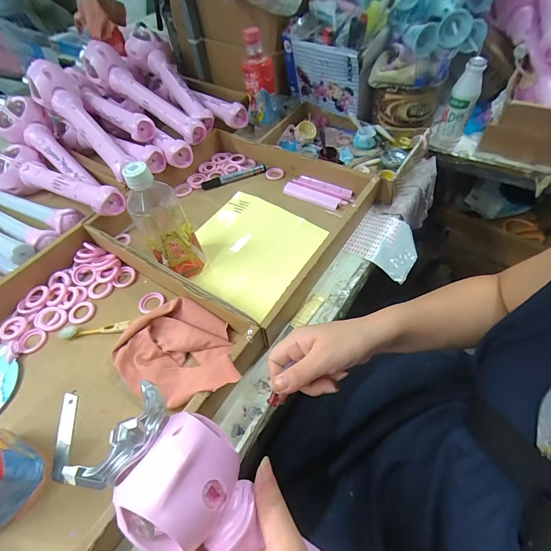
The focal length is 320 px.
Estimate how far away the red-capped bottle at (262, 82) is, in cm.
64.3
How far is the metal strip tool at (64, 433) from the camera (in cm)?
37.7
